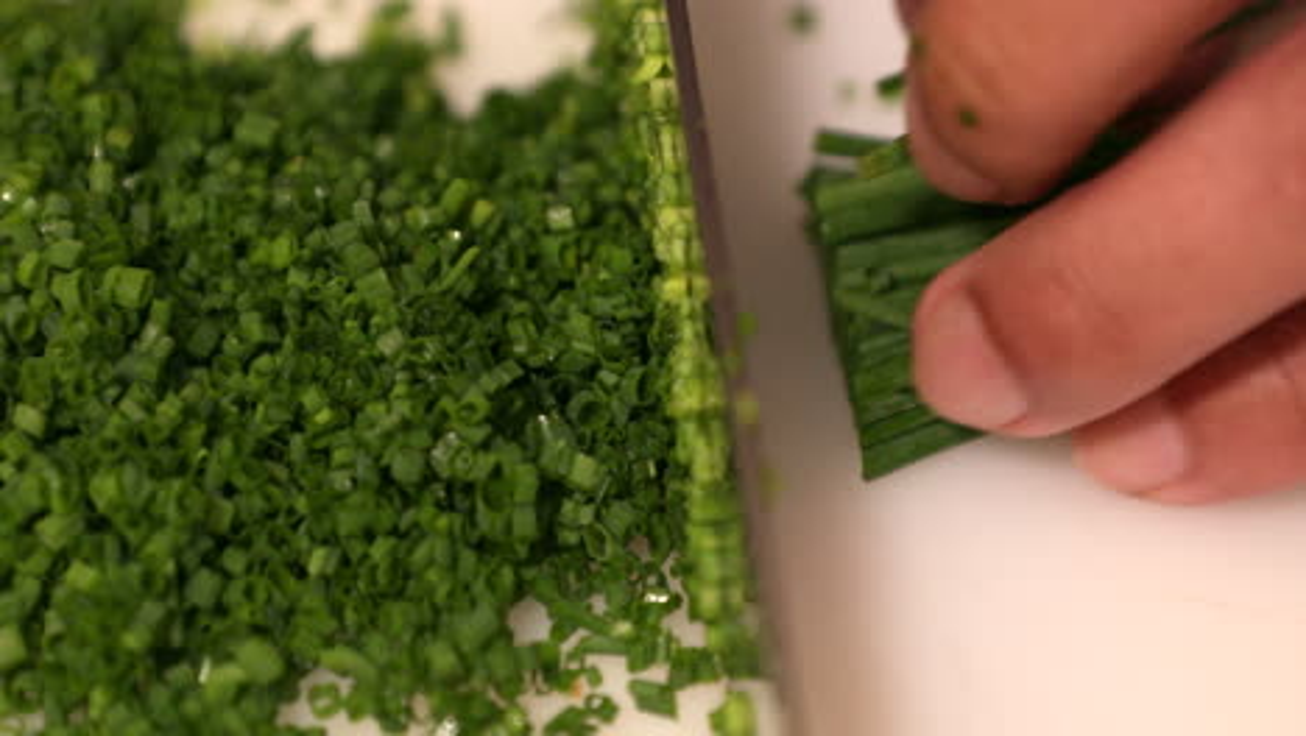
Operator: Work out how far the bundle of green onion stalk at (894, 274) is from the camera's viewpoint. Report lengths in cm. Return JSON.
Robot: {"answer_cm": 17.4}
